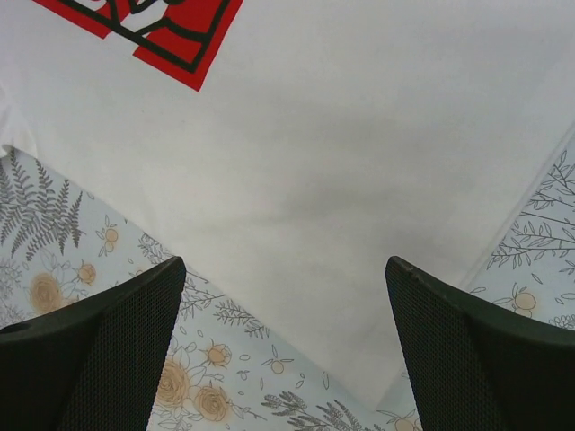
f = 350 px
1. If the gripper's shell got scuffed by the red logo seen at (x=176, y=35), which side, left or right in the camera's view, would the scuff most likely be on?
left
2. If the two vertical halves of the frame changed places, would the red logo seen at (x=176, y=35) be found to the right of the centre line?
yes
